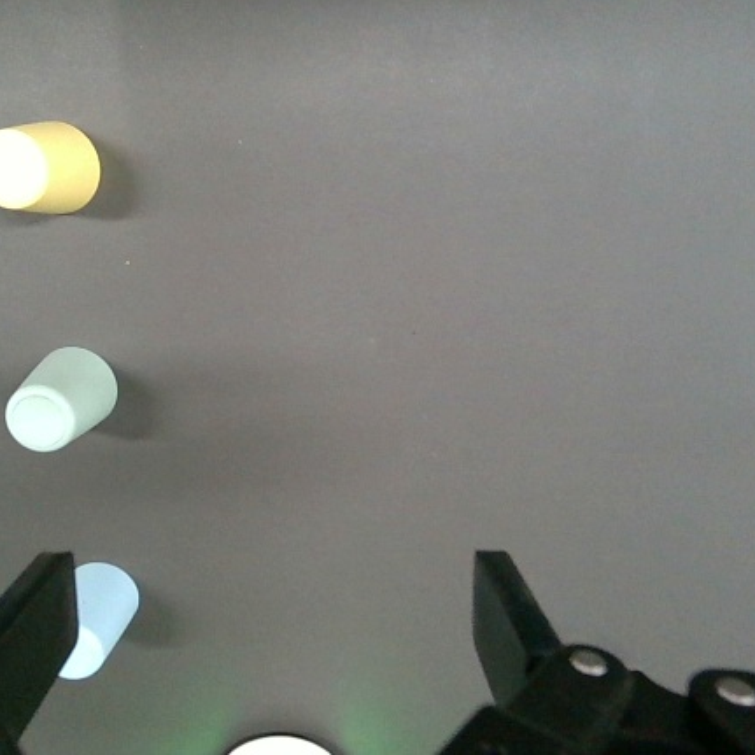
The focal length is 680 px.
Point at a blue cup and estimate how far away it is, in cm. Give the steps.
Pixel: (102, 619)
Endpoints: (94, 673), (111, 564)
Span in pixels = sqrt((111 - 94)^2 + (673 - 564)^2) = 110 px
True span ≈ 10.1 cm
Depth = focal length * true span / span in pixels = 680 * 10.1 / 110 = 62.4 cm
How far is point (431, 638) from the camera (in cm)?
67.7
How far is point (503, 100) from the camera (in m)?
0.55
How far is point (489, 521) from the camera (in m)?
0.64
